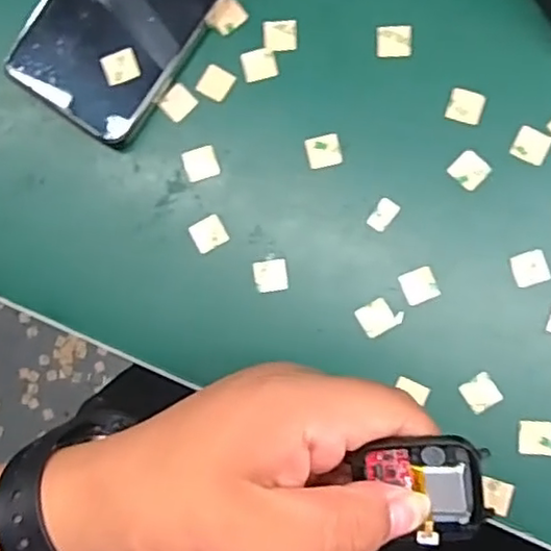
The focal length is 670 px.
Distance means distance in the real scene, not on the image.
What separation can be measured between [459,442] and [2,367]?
0.995m

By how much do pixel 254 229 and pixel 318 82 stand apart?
0.269 ft

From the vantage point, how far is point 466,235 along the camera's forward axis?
0.336 meters

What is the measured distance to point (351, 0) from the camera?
1.133 feet

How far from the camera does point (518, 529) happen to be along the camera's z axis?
1.075ft

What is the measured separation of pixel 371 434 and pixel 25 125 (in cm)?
24.7

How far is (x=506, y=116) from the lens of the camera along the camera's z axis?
13.26 inches

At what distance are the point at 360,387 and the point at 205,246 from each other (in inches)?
5.39

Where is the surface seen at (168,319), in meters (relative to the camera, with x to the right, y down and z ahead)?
(-0.055, 0.022, 0.343)

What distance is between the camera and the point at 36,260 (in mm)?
348

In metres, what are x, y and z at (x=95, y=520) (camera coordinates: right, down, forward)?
(-0.060, 0.081, 0.224)

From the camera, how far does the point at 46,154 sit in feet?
1.159

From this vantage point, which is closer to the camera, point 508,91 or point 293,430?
point 293,430

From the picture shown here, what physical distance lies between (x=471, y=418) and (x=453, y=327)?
4.5 centimetres

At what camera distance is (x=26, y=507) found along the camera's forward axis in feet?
0.770

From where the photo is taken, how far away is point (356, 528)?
21.8cm

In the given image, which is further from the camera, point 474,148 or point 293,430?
point 474,148

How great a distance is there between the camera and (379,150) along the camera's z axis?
1.119 feet

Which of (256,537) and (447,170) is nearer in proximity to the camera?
(256,537)

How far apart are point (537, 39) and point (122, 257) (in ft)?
0.776

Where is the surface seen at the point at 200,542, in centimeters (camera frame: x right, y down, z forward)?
(-2.4, 8.4, 21.4)
